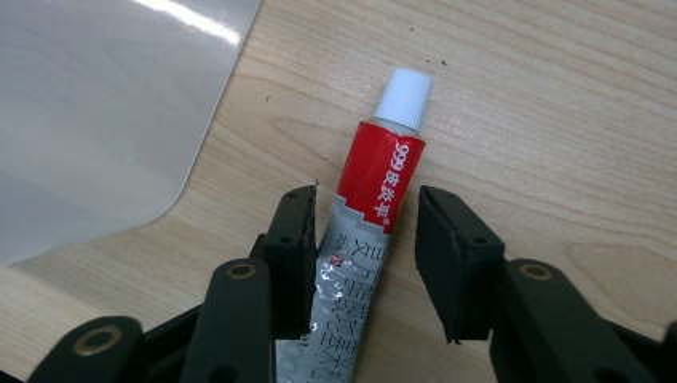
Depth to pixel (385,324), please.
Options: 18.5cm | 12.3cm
12.3cm

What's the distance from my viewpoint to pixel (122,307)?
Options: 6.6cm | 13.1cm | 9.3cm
13.1cm

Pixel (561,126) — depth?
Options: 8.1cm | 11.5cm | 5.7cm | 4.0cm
11.5cm

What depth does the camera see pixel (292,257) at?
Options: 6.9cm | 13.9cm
6.9cm

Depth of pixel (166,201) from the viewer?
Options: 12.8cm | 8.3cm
12.8cm

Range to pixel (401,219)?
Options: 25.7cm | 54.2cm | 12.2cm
12.2cm

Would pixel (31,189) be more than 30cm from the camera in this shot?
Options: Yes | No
No

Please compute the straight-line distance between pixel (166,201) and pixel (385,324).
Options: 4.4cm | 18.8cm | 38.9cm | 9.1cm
9.1cm

